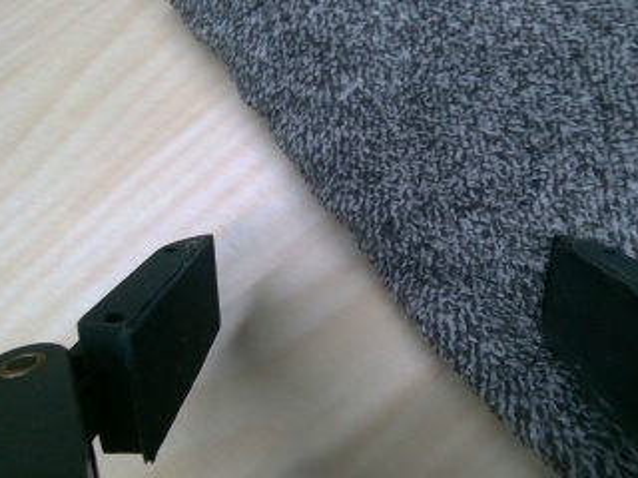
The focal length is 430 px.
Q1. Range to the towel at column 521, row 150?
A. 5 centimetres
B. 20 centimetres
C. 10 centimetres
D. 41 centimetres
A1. C. 10 centimetres

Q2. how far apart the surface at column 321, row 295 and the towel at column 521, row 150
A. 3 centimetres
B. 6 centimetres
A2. B. 6 centimetres

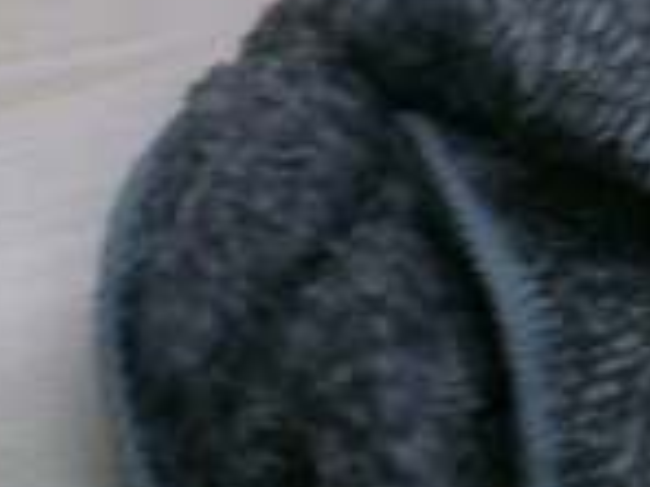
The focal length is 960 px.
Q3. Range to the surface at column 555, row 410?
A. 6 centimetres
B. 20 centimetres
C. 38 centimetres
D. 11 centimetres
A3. D. 11 centimetres

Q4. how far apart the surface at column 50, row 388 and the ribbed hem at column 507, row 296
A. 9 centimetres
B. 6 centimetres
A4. A. 9 centimetres

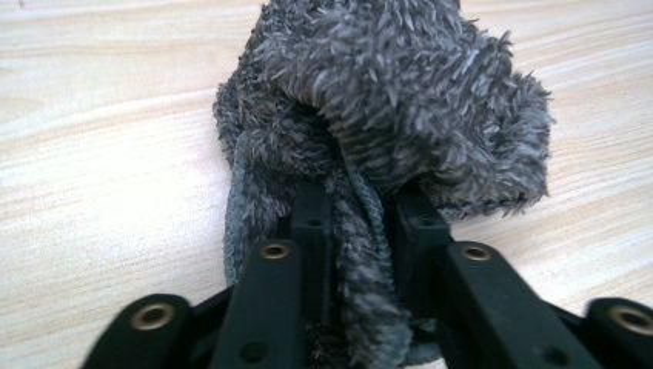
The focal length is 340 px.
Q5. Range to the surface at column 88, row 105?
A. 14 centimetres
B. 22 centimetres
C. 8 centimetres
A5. A. 14 centimetres

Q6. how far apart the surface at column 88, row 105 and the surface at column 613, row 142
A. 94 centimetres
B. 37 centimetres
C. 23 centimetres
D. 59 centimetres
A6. C. 23 centimetres

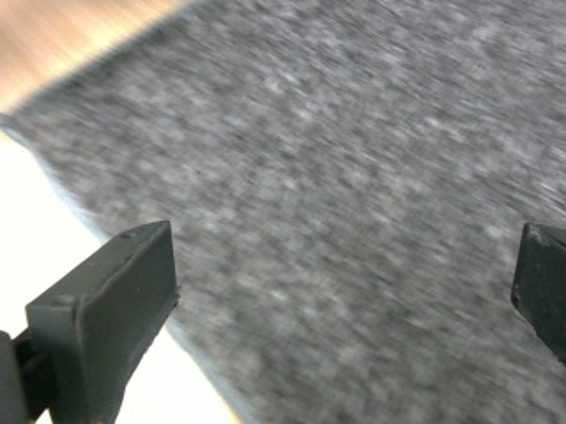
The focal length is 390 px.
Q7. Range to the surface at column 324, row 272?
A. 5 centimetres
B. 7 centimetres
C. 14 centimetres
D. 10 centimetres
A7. C. 14 centimetres

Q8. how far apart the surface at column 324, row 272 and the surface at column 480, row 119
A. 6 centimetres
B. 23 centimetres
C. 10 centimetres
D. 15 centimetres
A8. C. 10 centimetres

